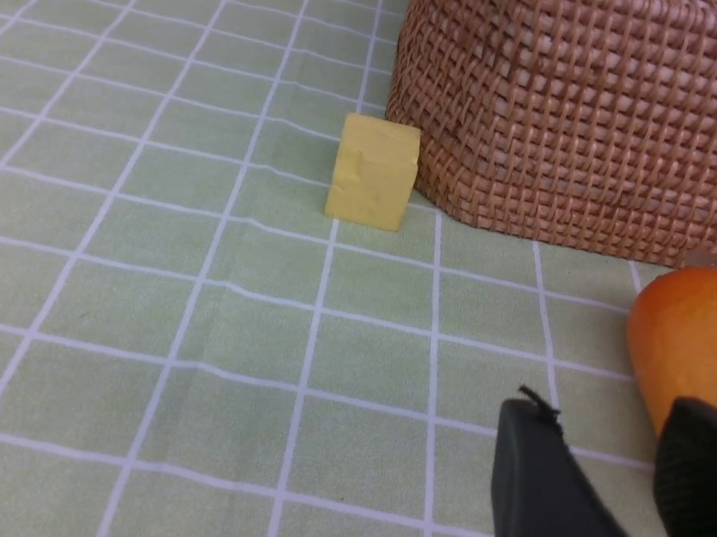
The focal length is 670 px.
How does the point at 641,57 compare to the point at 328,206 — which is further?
the point at 328,206

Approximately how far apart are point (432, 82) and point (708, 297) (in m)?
0.146

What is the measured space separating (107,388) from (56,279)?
0.055 metres

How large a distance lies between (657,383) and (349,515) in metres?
0.117

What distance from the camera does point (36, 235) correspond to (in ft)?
0.888

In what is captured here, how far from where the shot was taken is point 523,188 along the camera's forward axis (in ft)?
1.012

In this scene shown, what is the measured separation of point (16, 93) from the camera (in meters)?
0.332

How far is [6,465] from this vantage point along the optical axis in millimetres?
204

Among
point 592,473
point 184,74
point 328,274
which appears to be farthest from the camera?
point 184,74

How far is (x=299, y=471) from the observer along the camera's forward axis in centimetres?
22.0

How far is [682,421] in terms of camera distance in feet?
0.366

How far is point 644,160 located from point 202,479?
221 mm

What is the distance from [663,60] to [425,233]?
0.390 ft

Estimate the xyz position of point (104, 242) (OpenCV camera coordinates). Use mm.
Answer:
(-104, -11, 275)

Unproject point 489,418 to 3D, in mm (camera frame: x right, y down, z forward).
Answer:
(48, 56, 250)

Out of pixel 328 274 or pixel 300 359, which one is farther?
pixel 328 274

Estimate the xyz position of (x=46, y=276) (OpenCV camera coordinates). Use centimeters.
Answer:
(-12.0, 0.3, 25.7)

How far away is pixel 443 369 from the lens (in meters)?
0.262

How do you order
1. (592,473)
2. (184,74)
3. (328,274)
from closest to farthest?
(592,473) < (328,274) < (184,74)

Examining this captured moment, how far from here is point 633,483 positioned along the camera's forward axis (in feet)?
0.796

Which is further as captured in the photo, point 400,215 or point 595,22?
point 400,215

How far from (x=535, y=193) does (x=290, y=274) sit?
0.118 metres

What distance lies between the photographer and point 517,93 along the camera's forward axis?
0.278 metres
